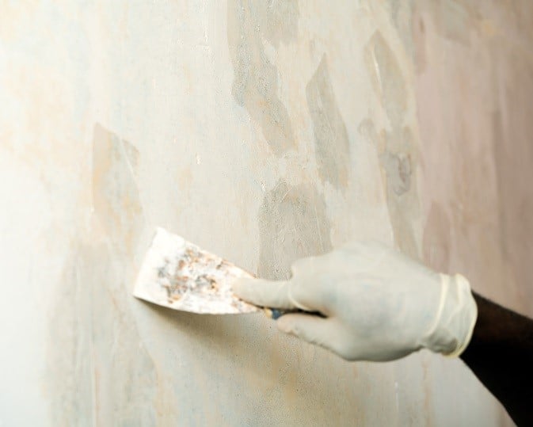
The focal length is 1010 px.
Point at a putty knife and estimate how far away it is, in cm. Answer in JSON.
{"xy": [190, 278], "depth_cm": 82.8}
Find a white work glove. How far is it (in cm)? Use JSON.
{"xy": [368, 303], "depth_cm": 78.2}
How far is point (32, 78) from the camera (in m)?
0.774
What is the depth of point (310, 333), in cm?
80.8
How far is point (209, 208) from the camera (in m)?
0.895
